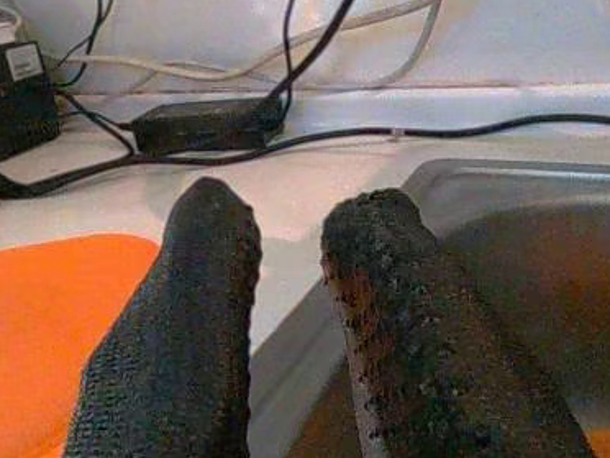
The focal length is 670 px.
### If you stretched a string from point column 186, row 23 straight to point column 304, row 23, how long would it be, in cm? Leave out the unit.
12.5

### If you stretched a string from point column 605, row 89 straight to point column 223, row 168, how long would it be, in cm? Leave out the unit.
28.2

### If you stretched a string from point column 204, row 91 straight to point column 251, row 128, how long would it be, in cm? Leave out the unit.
8.7

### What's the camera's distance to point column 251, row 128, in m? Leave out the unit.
0.540

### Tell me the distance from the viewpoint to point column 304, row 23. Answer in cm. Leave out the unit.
52.7

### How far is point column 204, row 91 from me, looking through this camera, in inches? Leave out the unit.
23.5

